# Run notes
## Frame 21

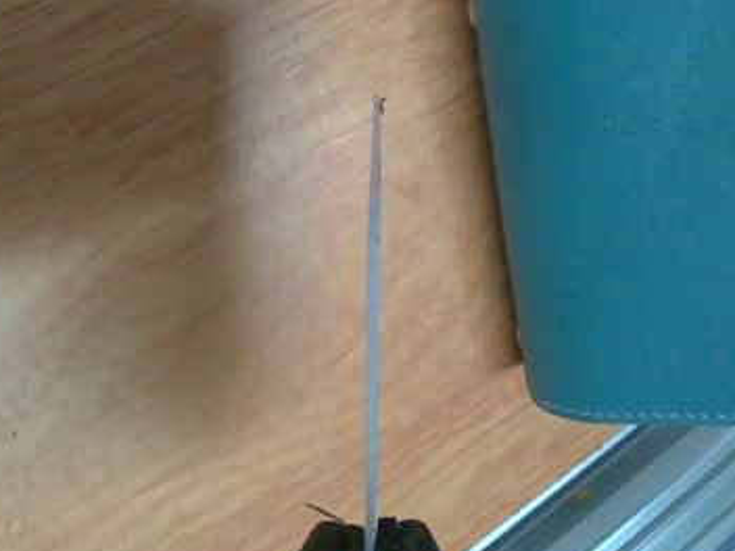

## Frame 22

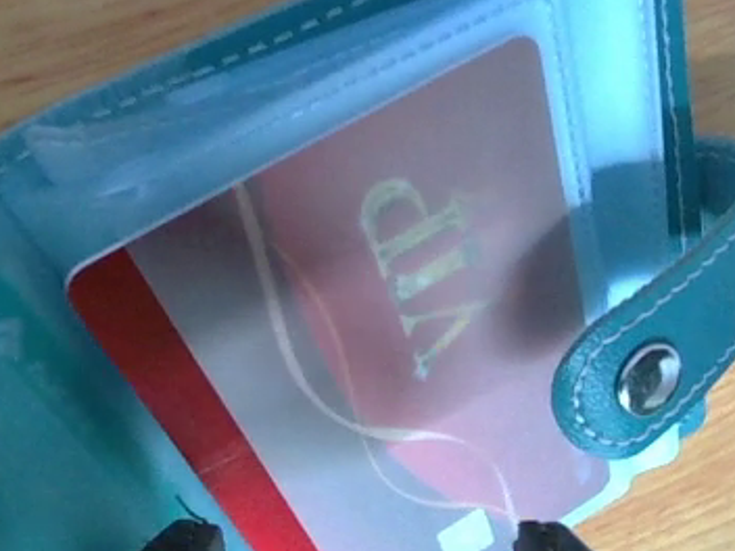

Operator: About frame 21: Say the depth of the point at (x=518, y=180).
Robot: 14.4 cm.
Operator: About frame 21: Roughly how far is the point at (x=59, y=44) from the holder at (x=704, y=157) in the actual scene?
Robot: 9.7 cm.
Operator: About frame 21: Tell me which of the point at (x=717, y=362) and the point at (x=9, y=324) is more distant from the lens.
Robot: The point at (x=717, y=362).
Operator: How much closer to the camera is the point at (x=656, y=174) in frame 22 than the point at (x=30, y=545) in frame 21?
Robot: 3.1 cm.
